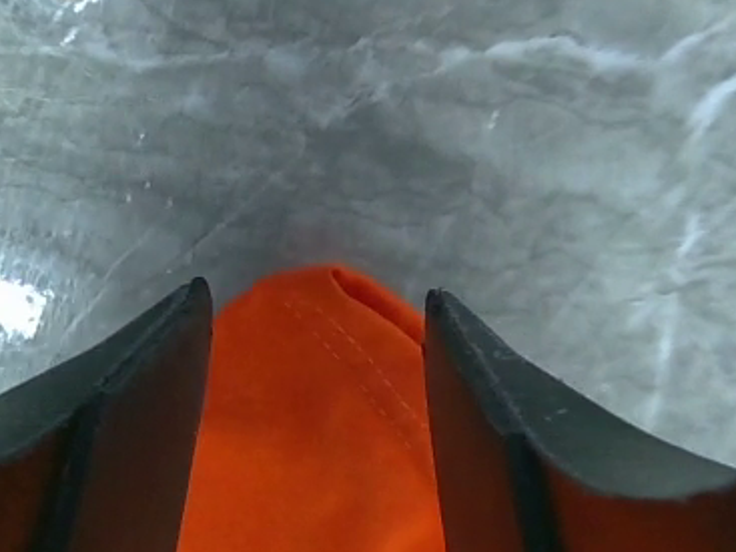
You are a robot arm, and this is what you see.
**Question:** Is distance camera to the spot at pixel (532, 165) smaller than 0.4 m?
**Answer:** yes

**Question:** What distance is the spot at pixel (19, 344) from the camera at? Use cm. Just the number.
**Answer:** 16.0

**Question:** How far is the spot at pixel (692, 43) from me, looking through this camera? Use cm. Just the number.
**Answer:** 17.4

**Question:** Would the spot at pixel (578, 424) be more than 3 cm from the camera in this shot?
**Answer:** yes

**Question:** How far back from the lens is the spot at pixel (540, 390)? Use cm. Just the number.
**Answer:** 9.8

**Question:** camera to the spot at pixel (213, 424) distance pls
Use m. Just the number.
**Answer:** 0.176

